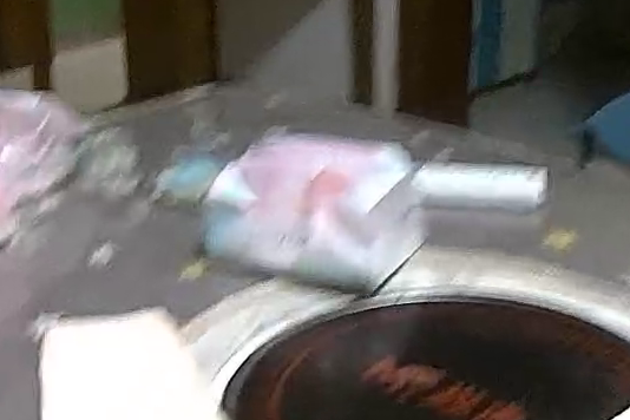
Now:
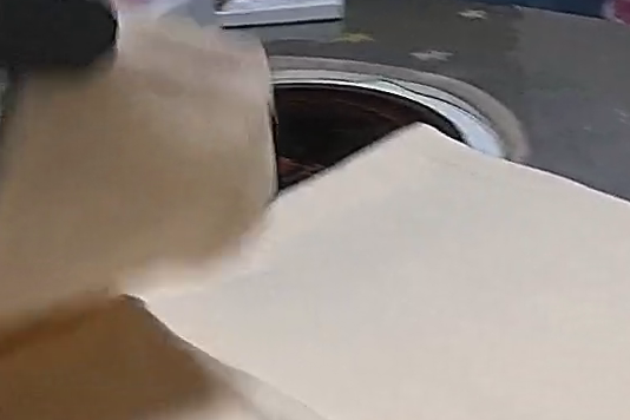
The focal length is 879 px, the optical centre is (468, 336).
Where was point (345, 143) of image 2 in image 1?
[570, 394]
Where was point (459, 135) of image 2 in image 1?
out of view
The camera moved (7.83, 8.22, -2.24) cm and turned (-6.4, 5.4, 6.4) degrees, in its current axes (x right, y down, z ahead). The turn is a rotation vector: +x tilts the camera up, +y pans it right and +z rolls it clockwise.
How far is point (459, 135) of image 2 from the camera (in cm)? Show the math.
Match in image 1: out of view, so can't triangulate
Depth: about 47.8 cm
